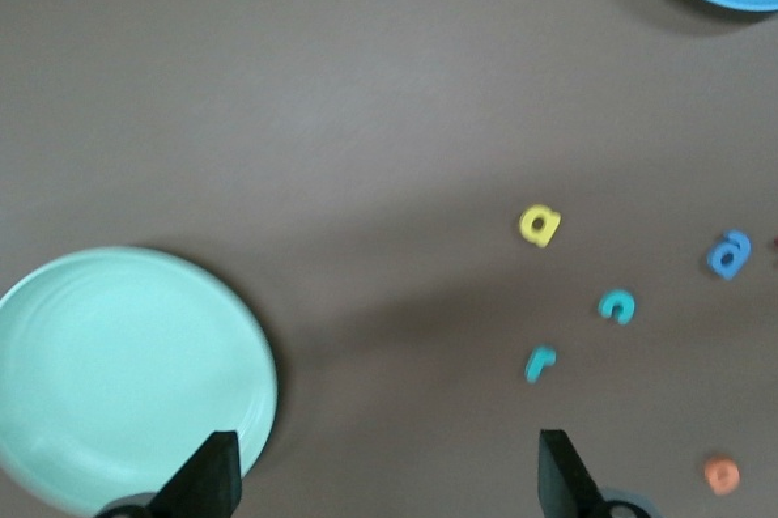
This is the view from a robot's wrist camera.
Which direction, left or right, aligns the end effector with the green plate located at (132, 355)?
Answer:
I'd say left.
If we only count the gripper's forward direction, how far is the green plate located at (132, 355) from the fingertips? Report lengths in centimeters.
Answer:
About 19.2 cm along the axis.
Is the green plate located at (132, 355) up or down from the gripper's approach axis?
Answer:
It's down.
